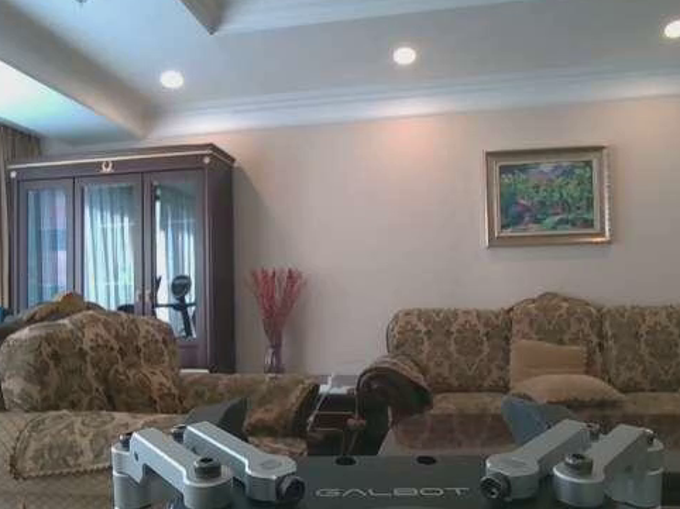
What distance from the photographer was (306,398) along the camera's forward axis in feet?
7.965

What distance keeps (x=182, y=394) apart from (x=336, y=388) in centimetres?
88.6

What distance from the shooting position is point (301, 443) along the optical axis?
2.219 m

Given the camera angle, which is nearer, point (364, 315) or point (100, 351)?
point (100, 351)

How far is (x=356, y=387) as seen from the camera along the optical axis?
9.583ft

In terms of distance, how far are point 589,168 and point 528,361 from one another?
1.387m

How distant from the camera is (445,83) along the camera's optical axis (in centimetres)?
388.3

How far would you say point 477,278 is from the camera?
3.753 metres

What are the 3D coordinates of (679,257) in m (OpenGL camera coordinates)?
(2.181, -0.019, -3.530)

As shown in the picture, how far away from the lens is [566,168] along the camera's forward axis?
3.701 meters

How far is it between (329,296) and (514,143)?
5.412 feet

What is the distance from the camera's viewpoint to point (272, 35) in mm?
3214

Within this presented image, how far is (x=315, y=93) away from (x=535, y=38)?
4.969ft

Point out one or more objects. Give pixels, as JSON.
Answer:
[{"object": "glass-fronted cabinet", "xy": [124, 253]}]

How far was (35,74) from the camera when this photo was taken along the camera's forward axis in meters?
3.169

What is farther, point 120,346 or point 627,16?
point 627,16

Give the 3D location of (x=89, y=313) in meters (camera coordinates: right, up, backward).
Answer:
(-0.960, -0.229, -2.123)

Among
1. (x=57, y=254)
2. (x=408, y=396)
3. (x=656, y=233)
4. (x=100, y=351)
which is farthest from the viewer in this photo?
(x=57, y=254)
